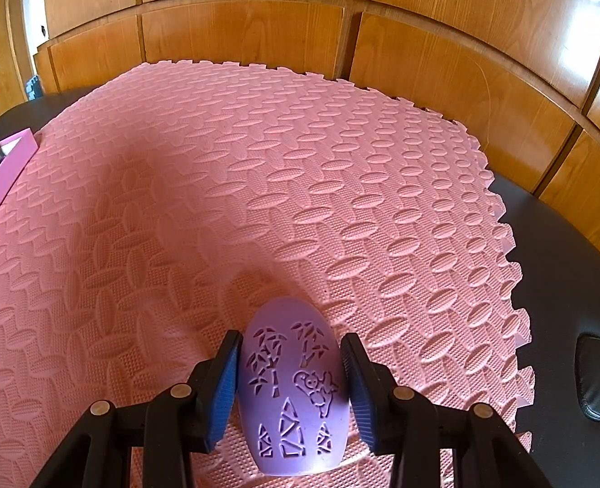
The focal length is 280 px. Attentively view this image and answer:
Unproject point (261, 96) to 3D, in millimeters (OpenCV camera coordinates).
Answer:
(-43, -169, 286)

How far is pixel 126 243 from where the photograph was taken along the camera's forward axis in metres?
0.148

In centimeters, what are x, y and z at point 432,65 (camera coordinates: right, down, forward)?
(18.3, -25.1, 29.7)

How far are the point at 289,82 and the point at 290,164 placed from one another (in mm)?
190

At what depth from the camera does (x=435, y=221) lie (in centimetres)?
19.4

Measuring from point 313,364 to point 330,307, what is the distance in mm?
49

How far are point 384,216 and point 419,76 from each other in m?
0.277

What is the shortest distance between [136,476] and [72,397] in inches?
1.99

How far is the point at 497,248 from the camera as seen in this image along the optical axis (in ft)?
0.622

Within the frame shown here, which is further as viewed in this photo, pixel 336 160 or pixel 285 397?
pixel 336 160

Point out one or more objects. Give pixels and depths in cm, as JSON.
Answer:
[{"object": "pink foam mat", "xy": [253, 184], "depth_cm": 19.0}]

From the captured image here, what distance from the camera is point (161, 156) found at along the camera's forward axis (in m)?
0.202

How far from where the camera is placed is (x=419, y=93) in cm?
33.7

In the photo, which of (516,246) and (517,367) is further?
(516,246)

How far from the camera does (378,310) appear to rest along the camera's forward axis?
14.3cm

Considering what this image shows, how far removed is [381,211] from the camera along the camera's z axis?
7.51 inches

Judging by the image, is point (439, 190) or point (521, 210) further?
point (521, 210)

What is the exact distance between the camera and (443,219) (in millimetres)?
197
